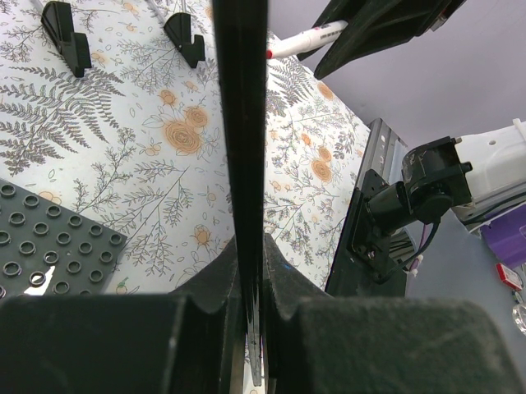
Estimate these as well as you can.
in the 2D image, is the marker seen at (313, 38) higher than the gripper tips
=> yes
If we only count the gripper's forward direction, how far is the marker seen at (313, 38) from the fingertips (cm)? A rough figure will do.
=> approximately 9cm
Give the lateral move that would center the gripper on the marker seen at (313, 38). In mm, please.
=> right: 31mm
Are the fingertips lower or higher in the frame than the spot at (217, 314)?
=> higher
